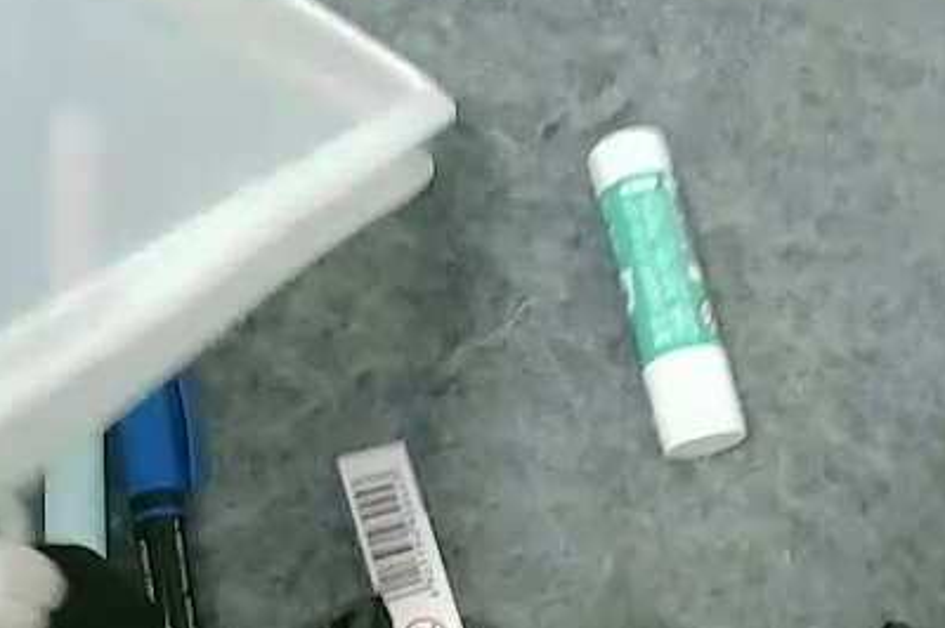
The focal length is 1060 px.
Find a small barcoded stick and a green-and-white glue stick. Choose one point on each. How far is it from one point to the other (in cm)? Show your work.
Small barcoded stick: at (407, 584), depth ≈ 22.5 cm
Green-and-white glue stick: at (667, 291), depth ≈ 25.4 cm
Offset in the image plane ≈ 8.9 cm
Depth offset = 25.4 - 22.5 = 2.9 cm
Total distance = √(offset in the image plane² + depth offset²) = √(8.9² + 2.9²) = 9.4 cm
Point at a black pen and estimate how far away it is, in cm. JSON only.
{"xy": [147, 482], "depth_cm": 22.9}
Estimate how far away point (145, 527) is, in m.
0.227
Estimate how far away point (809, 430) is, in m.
0.269
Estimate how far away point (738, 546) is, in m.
0.257
